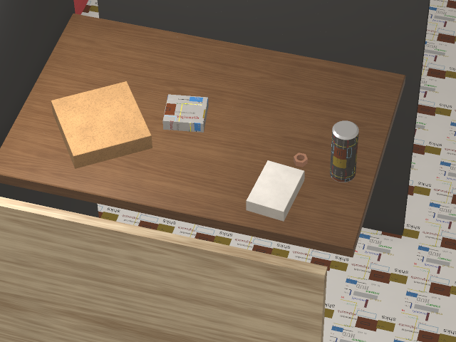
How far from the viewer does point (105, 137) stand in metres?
3.086

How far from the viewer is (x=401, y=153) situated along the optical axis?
3719mm

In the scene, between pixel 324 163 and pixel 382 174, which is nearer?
pixel 324 163

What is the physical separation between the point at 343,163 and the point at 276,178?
139 mm

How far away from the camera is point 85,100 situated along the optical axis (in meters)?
3.159

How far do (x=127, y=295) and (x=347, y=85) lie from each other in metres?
0.826

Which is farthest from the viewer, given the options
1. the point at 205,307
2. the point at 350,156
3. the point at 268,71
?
the point at 268,71

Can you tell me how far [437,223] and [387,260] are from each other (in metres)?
0.191

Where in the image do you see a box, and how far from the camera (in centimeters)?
[185, 113], 314.6 centimeters

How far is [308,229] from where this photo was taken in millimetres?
2961

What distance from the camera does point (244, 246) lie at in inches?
154.46

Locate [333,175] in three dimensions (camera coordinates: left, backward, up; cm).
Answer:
(-21.6, -303.7, -0.9)

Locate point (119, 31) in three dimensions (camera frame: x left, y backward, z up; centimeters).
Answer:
(24.6, -336.5, 31.5)

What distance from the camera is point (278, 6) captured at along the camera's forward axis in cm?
348.0

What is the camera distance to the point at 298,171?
302.6 centimetres

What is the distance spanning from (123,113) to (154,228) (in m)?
0.881

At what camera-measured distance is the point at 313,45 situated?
3539 millimetres

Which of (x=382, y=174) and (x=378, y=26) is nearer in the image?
(x=378, y=26)
